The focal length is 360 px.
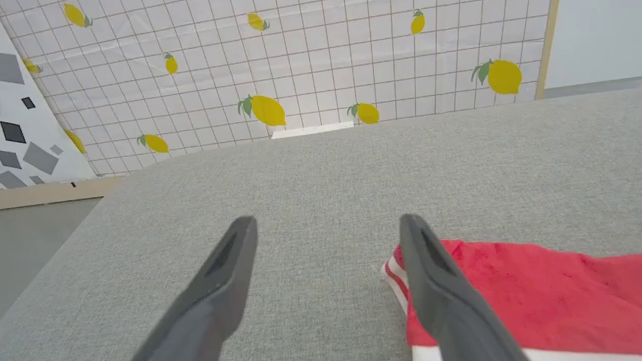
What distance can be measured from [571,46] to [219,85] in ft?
3.146

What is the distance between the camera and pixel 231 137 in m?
0.973

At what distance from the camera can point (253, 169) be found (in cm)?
37.9

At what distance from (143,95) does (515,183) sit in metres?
0.905

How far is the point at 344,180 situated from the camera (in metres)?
0.326

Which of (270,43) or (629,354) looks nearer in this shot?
(629,354)

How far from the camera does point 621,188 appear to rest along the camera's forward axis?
0.253m

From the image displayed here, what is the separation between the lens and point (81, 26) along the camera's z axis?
2.692ft

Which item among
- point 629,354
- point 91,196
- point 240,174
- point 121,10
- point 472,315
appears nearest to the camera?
point 472,315

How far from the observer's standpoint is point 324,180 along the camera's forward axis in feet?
1.085

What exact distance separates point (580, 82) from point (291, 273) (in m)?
1.181

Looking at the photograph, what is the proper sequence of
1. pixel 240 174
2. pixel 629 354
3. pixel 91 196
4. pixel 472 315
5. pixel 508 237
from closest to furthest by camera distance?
pixel 472 315, pixel 629 354, pixel 508 237, pixel 240 174, pixel 91 196

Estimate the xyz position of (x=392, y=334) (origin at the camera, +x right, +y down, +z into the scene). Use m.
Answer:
(0.039, 0.086, 0.195)

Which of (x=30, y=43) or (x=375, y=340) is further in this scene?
(x=30, y=43)

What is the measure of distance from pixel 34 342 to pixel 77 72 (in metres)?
0.845

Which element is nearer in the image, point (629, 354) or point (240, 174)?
point (629, 354)

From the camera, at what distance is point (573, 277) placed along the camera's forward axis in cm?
18.8

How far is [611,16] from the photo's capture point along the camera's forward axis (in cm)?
95.8

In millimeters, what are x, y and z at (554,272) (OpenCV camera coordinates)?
(124, 49, 188)

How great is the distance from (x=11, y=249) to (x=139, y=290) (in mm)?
1050

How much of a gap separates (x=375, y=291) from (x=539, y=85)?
2.910 feet

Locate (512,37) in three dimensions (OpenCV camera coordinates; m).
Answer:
(0.435, -0.325, 0.831)

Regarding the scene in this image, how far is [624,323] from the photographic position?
165 mm
